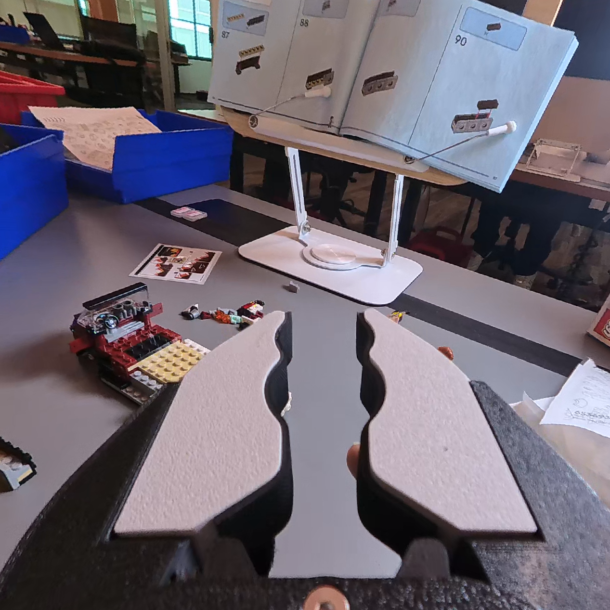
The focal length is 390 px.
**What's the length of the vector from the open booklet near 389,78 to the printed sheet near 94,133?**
approximately 22.8 inches

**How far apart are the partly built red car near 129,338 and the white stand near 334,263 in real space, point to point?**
approximately 11.2 inches

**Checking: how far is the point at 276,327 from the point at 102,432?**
approximately 8.3 inches

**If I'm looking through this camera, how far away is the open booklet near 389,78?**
approximately 14.7 inches

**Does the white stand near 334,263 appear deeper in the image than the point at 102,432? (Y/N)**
Y

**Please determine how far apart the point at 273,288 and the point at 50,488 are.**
approximately 11.5 inches

